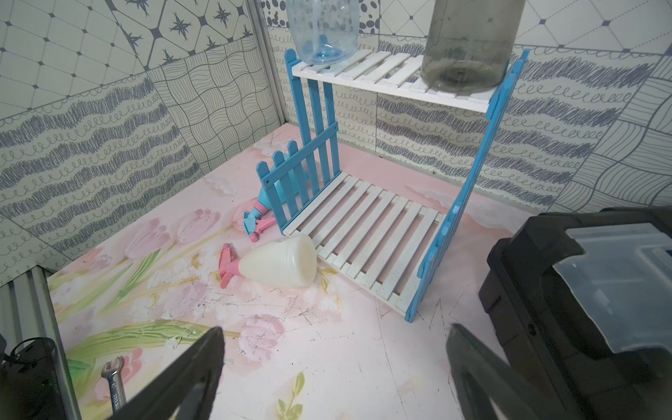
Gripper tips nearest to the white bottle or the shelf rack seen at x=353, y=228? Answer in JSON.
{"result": "white bottle"}
